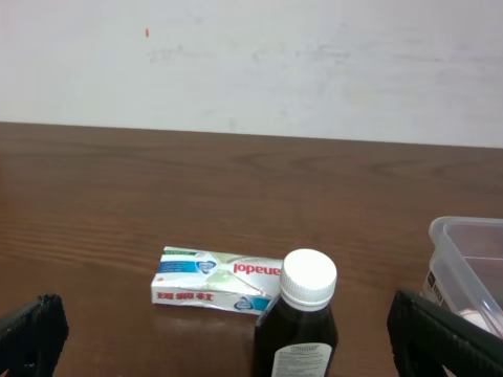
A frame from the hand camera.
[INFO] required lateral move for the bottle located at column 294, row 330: right
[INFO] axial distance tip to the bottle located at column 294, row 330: 7 cm
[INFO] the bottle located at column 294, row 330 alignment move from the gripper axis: right by 4 cm, down by 8 cm
